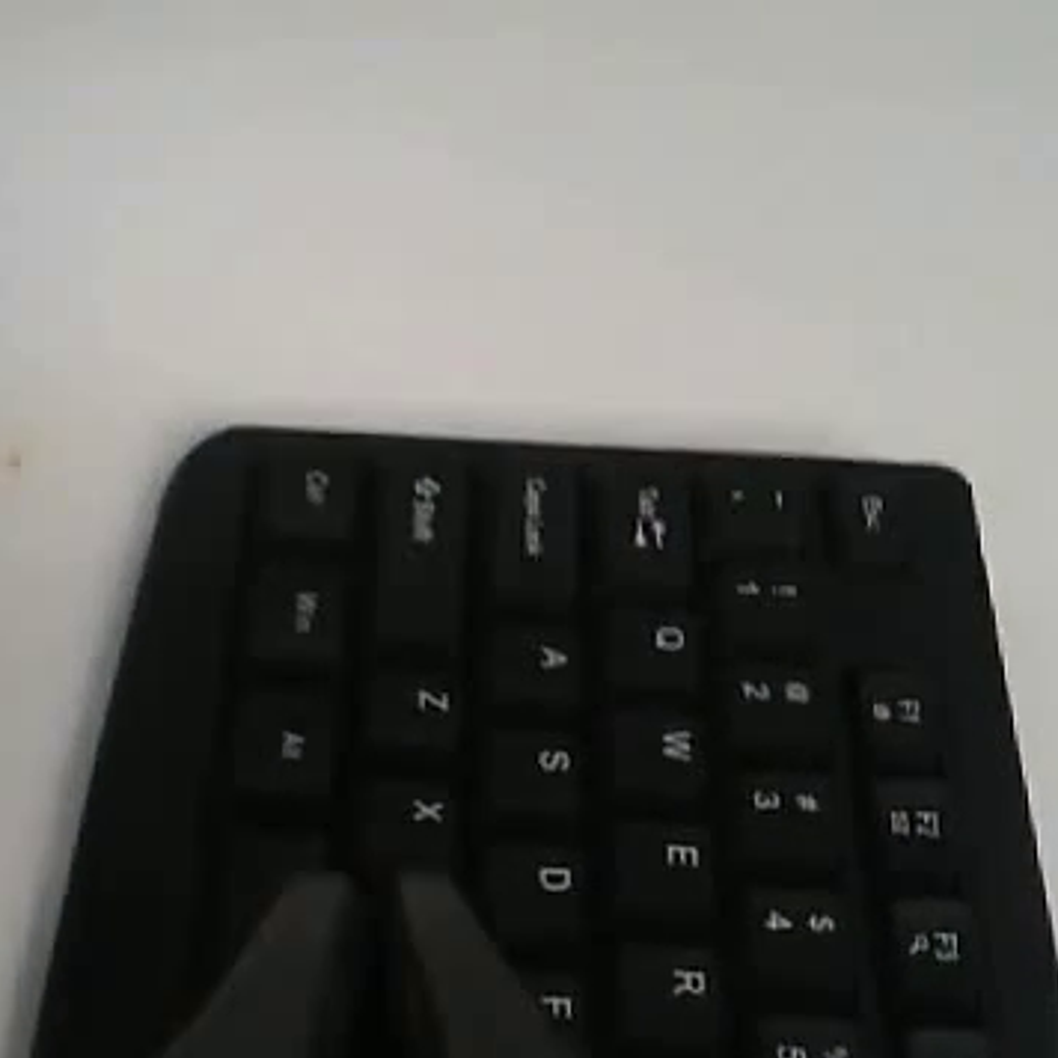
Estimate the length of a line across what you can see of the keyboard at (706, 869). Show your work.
Physical size: about 14.7 cm
Endpoints: (104, 727), (1052, 951)
Size in the image = sqrt((1052 - 104)^2 + (951 - 727)^2) = 974 px
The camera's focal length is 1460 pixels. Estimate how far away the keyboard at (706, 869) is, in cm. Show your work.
Distance = focal length * physical size / size in the image = 1460 * 14.7 / 974 = 22.0 cm
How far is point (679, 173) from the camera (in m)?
0.321
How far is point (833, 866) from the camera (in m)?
0.218
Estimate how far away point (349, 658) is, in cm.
23.6
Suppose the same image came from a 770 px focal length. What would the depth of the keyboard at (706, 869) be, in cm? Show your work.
Distance = focal length * physical size / size in the image = 770 * 14.7 / 974 = 11.6 cm
